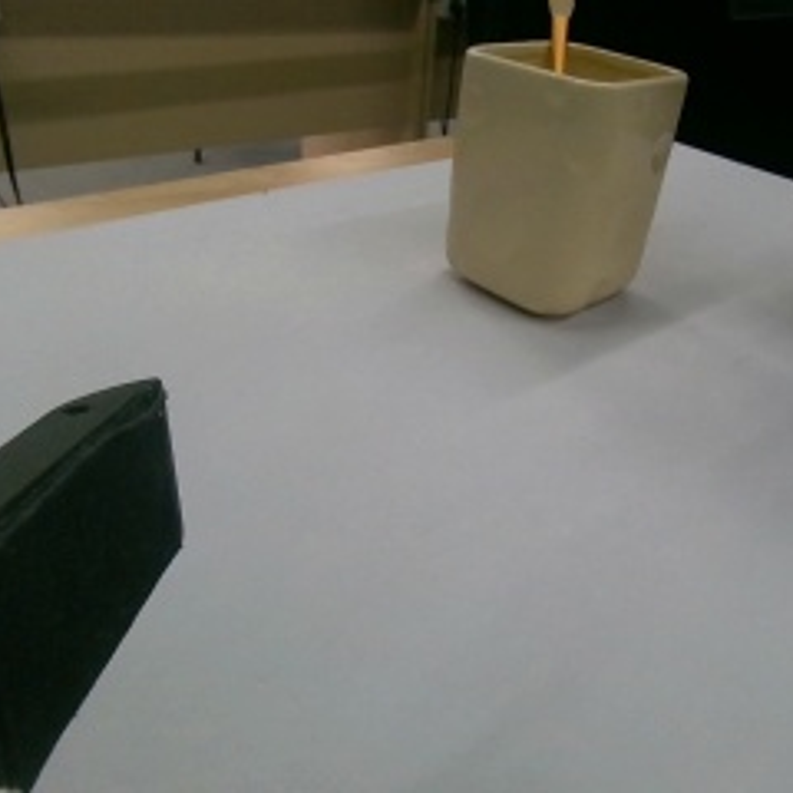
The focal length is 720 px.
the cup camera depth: 0.299 m.
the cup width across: 0.100 m.
